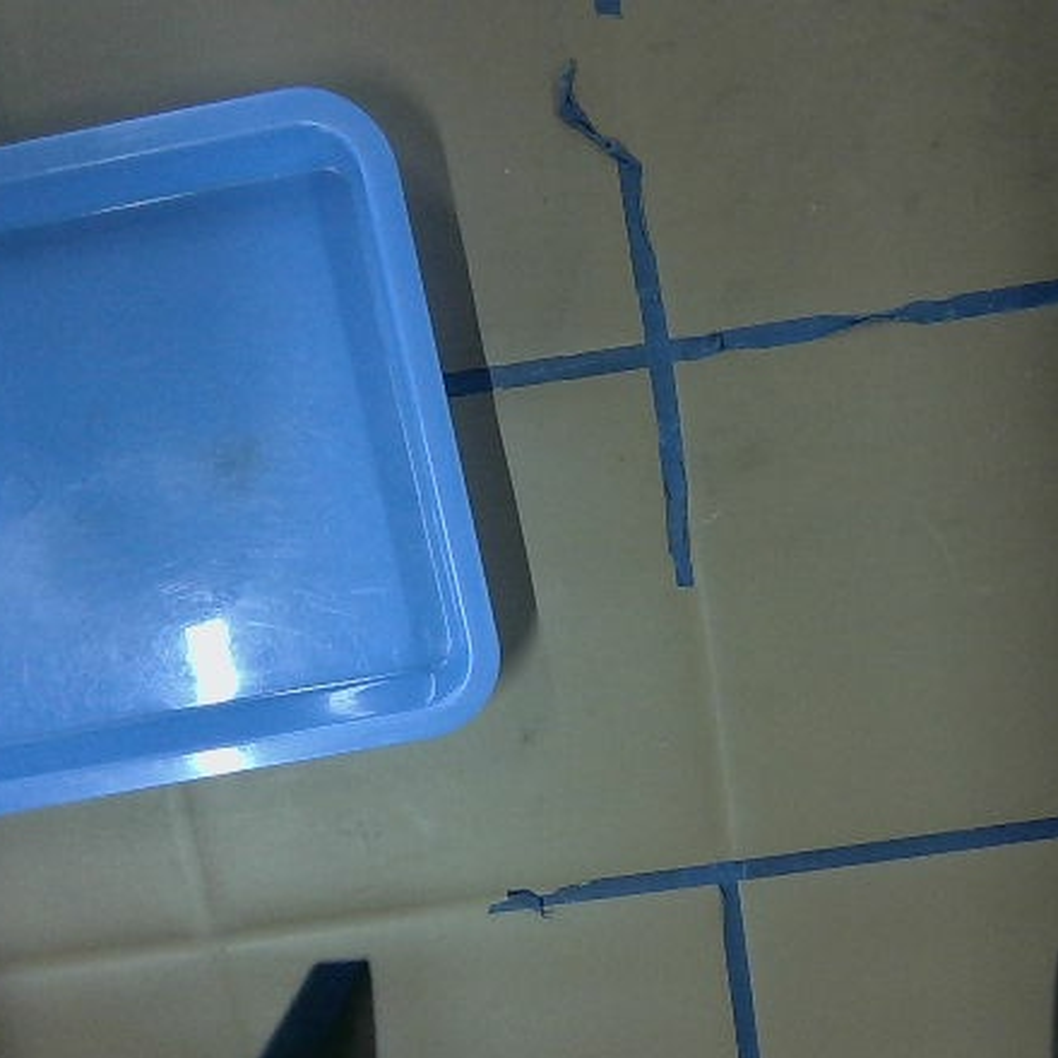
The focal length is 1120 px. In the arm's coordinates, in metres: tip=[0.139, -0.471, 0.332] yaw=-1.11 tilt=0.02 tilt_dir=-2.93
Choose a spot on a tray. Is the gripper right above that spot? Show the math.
Tray: at (465, 652)
Spot straight below the gripper: (658, 607)
Offset right in the image ≈ -0.084 m
Offset up in the image ≈ -0.015 m
Image right, in the arm's axes = (cos(yaw), sin(yaw)) = (cos(-1.11), sin(-1.11)) = (0.445, -0.896)
Image up, in the arm's axes = (-sin(yaw), cos(yaw)) = (0.896, 0.445)
Move = offset right * image right + offset up * image up = -0.084 * (0.445, -0.896) + (-0.015) * (0.896, 0.445) = (-0.051, 0.069) m
Goal = tip + move = (0.139, -0.471) + (-0.051, 0.069) = (0.088, -0.402) m
Distance to move = sqrt((-0.051)^2 + 0.069^2) = 0.086 m
Lined up (within 0.02 m)? 0.086 >= 0.02, so no
